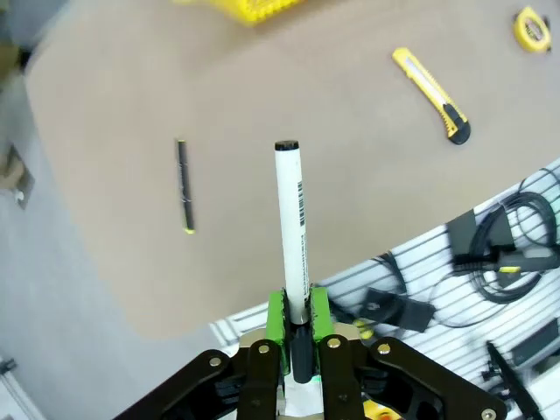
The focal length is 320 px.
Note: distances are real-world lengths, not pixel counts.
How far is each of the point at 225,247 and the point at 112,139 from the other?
0.811 ft

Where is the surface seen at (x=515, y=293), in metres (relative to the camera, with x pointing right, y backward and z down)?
(0.487, -0.508, 0.167)

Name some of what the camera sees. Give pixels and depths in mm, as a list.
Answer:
- short marker [290,227]: 127 mm

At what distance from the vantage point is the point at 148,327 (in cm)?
50.5

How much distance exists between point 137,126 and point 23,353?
2698 mm

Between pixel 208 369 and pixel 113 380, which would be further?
pixel 113 380

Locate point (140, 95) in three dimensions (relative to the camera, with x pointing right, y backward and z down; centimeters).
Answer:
(-20.6, -41.9, -17.4)

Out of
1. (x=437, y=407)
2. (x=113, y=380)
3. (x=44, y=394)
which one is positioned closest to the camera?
(x=437, y=407)

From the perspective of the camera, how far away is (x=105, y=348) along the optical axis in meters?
1.546

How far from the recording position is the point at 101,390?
1657mm

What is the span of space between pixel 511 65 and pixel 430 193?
0.759 ft

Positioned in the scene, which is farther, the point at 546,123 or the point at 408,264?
the point at 408,264

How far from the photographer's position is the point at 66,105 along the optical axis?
0.444 m

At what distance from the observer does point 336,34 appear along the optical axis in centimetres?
36.0

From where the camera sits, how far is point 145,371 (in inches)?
59.59

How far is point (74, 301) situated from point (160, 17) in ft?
5.627

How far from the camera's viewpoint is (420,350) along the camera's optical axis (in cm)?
57.8

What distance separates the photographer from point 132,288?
49.2 centimetres
